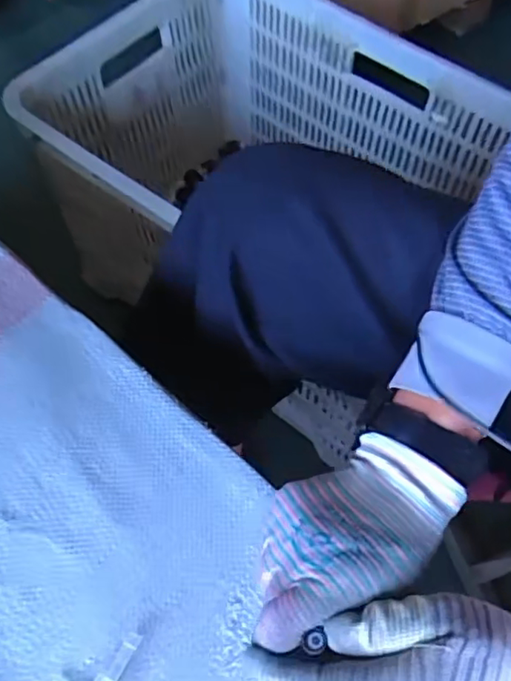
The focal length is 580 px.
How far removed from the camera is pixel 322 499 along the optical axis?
309 mm

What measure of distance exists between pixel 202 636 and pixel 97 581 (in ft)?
0.238

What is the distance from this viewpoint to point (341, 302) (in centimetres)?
42.6

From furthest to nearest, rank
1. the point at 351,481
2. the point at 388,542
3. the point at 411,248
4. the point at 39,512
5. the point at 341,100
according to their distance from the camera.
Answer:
the point at 341,100 > the point at 411,248 > the point at 39,512 > the point at 351,481 > the point at 388,542

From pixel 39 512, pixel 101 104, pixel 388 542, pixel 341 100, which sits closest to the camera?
pixel 388 542

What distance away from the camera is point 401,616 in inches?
10.38

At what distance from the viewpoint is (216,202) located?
44.1 cm

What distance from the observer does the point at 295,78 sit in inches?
39.22

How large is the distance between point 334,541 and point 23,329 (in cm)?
28.5

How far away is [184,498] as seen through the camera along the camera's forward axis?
37.2 centimetres

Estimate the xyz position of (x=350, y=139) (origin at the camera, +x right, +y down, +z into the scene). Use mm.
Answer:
(157, -320, 989)

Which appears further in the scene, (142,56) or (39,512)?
(142,56)

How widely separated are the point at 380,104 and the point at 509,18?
822 mm

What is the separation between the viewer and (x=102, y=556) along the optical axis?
1.153ft

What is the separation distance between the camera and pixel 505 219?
335 millimetres

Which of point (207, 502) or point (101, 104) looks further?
point (101, 104)

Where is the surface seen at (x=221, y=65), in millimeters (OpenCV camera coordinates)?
(-53, -452, 1047)

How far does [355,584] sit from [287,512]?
2.15 inches

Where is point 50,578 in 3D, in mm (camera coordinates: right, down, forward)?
(-123, 145, 343)

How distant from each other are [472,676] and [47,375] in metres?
0.329

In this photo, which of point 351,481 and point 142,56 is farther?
point 142,56

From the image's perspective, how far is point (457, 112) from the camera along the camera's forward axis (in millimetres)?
810

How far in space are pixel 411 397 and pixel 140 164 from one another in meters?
0.766
